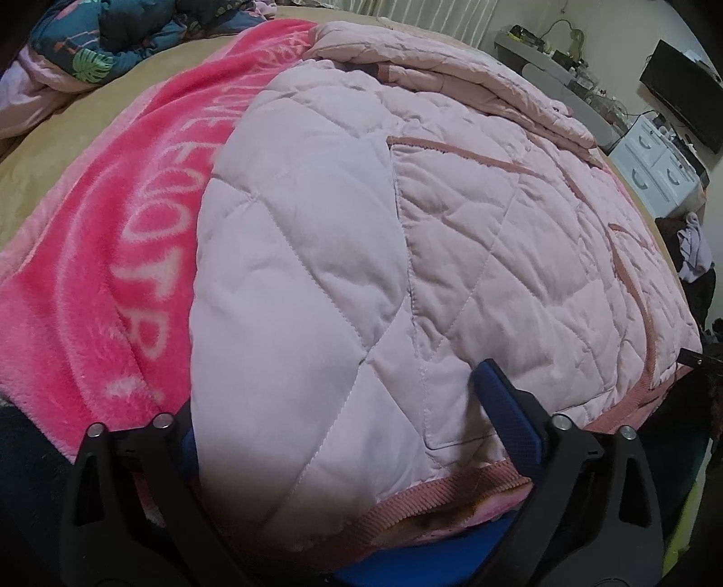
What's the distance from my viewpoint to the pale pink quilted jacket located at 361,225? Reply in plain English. Measured from the camera, the pale pink quilted jacket located at 361,225 is 9.9cm away.
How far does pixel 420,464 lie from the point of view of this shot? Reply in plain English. The depth of pixel 420,464 is 8.3cm.
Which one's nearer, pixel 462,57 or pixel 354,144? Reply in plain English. Of pixel 462,57 and pixel 354,144, the one in front from the camera's view is pixel 354,144.
